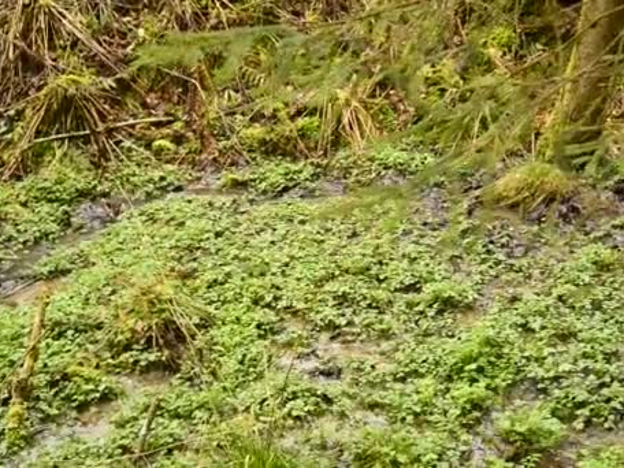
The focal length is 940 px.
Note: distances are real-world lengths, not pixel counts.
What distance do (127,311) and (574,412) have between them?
2057mm

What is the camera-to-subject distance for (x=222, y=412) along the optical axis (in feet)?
12.5

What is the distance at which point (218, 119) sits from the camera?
670cm

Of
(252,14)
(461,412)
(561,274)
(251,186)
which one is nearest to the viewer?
(461,412)

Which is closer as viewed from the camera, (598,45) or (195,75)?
(598,45)

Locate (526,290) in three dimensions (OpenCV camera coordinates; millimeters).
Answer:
(1048, 278, 4572)

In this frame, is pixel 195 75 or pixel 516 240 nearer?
pixel 516 240

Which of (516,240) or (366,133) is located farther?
(366,133)

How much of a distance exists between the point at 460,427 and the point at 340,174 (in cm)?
276

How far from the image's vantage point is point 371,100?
6.65 metres

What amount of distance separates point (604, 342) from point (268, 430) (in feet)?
5.04

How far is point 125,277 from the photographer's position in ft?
15.9

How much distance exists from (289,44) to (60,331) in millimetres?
2151

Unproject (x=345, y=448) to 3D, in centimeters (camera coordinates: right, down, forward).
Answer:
(13, 82, 360)

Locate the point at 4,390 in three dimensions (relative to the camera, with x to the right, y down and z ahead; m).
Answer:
(-1.31, 0.67, 4.05)

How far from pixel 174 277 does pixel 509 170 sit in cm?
197

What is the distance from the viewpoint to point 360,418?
3.80m

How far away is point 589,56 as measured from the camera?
485 cm

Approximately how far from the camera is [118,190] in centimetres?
603

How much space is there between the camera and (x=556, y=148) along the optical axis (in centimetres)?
374

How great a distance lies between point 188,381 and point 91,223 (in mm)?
1957

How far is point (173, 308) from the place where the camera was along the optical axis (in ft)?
14.3

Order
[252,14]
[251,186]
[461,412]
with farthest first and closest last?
1. [252,14]
2. [251,186]
3. [461,412]
